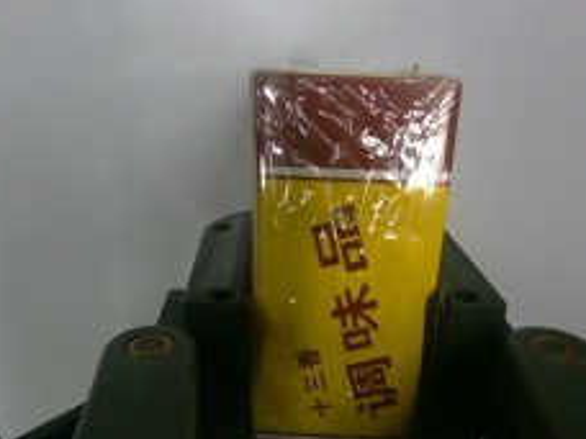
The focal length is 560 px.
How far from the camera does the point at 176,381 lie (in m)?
0.064

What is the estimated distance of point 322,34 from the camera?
196mm

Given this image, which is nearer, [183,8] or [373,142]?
[373,142]

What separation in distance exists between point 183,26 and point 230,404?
14.9 cm

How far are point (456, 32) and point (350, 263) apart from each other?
14.7 cm

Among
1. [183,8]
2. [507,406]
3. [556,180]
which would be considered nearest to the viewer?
[507,406]

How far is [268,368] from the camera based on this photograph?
0.270ft

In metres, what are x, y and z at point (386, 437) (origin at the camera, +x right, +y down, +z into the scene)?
(0.014, 0.034, 0.085)

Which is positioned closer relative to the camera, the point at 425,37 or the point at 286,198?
the point at 286,198

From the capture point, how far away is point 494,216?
0.701ft

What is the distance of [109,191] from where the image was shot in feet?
0.661

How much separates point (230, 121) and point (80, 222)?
66mm

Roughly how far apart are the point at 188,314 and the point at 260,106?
0.030 m

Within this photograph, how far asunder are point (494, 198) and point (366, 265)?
148mm

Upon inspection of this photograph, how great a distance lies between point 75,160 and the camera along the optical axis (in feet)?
0.651

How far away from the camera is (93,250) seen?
206 mm

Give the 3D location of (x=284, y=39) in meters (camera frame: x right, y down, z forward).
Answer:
(-0.003, -0.062, 0.195)

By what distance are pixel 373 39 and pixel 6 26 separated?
0.414 feet

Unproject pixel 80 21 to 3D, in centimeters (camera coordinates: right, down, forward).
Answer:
(-7.2, -6.7, 18.9)

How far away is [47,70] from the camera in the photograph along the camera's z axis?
19.2 cm

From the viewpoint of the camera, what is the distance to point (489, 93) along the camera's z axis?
20.4cm

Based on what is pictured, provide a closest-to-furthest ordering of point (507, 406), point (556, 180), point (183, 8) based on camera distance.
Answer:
point (507, 406) < point (183, 8) < point (556, 180)

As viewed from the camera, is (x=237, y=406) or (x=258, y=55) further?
(x=258, y=55)
